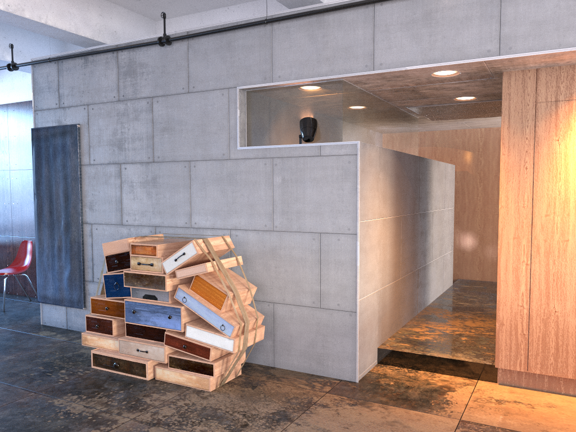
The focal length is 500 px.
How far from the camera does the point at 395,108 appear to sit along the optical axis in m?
5.85

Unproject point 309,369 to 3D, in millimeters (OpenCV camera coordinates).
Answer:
(5, 1344, 4682)

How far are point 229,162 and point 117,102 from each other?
1681mm

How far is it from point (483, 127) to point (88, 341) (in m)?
6.36

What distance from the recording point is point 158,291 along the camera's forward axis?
4.55 metres

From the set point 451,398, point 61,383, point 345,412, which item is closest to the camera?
point 345,412

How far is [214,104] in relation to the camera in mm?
4989

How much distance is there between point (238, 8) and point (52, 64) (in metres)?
2.36

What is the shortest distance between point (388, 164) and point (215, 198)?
1.79m

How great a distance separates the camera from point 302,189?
4.60 meters

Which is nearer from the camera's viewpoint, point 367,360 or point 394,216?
point 367,360

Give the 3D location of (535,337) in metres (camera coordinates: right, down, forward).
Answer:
(1.92, 0.94, 4.22)

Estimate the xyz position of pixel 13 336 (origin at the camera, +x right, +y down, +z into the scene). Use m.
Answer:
(-3.52, 1.30, 5.92)

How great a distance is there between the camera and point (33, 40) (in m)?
7.01

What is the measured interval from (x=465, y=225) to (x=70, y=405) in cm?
680

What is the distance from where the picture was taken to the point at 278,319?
15.8 feet

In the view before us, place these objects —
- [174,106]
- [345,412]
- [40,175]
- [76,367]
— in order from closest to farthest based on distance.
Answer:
[345,412] < [76,367] < [174,106] < [40,175]

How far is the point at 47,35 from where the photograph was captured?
18.3ft

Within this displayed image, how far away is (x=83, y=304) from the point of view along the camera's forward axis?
19.7ft

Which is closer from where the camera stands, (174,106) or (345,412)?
(345,412)

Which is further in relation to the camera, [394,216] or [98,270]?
[98,270]

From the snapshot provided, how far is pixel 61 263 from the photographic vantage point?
613 centimetres

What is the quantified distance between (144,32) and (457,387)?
560cm
